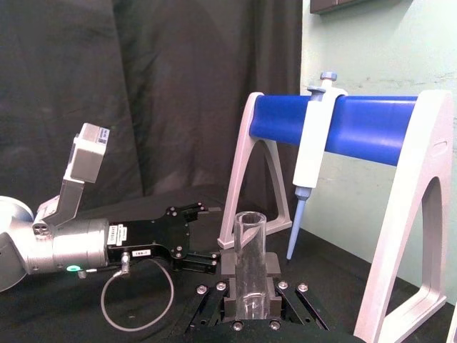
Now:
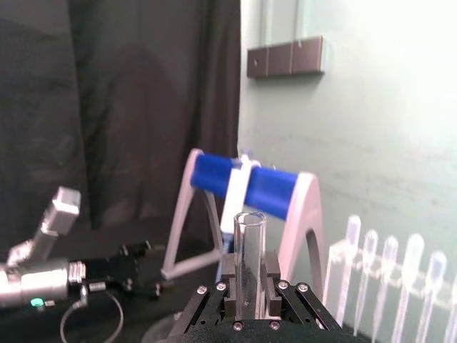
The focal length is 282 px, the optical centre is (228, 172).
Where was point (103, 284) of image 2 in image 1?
[148, 250]
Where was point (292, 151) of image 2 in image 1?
hidden
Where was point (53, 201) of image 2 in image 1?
[75, 139]
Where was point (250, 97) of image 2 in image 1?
[315, 38]
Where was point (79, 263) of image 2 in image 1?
[120, 226]
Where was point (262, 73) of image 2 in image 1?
[330, 4]
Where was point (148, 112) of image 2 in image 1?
[196, 64]
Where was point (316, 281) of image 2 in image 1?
[432, 255]
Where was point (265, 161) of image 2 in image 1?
hidden
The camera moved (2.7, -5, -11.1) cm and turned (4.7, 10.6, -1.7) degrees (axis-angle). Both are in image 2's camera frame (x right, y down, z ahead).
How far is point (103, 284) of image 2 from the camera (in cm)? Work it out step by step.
Match in image 1: (148, 250)
Lens distortion: small
Without the rotation = (148, 250) rotated by (-4.7, -10.6, 1.7) degrees = (82, 279)
Shift in x = 82 - 103 = -21 px
Pixels from centre = 82 - 228 = -146 px
Depth = (focal length · move right - pixels from centre · move ahead) / shift = (282 · 2.7 - (-146) · (-11.1)) / (-21) = (761.4 - 1620.6) / (-21) = -859.2 / (-21) = 40.9 cm
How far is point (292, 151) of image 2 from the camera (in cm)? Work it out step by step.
Match in image 1: hidden, so can't triangulate
Estimated depth ≈ 89.1 cm
